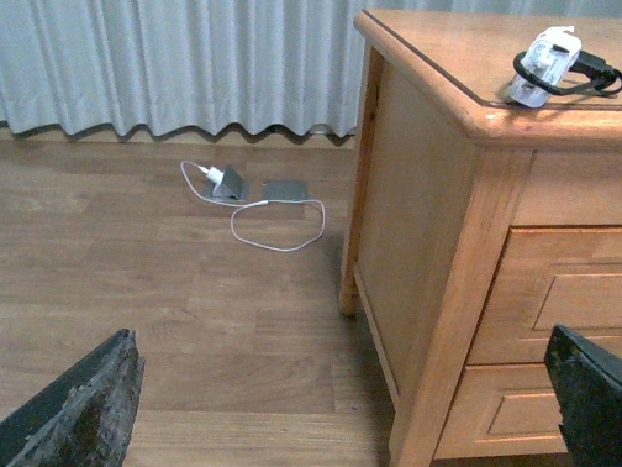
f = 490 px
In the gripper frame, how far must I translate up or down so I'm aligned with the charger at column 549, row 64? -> That's 2.1 centimetres up, gripper frame.
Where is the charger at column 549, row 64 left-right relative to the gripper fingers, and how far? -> Looks like 14.3 centimetres right.
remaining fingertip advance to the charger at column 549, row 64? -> 22.1 centimetres or so.
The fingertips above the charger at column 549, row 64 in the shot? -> No.
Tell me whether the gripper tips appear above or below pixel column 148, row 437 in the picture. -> The gripper tips appear above pixel column 148, row 437 in the picture.
